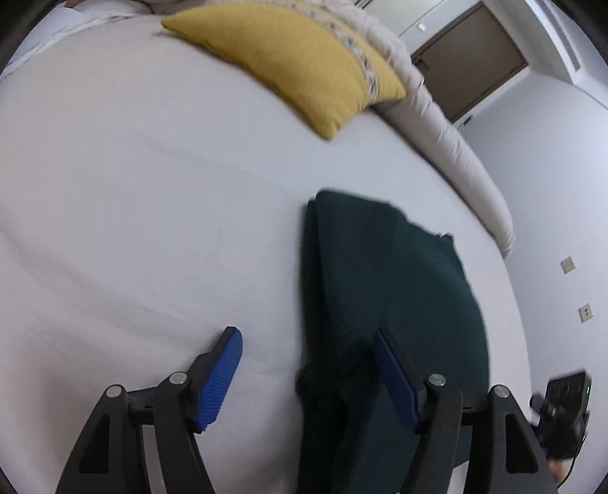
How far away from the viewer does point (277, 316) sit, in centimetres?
Around 13.6 centimeters
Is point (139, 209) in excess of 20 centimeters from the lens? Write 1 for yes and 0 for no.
0
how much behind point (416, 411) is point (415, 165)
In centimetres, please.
Around 43.7 centimeters
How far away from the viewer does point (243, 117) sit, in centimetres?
Around 22.3 centimeters
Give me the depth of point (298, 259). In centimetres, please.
Around 16.8 centimeters
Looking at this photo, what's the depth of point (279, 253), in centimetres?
Around 16.1 centimeters
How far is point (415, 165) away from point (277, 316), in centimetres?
Around 51.0 centimeters
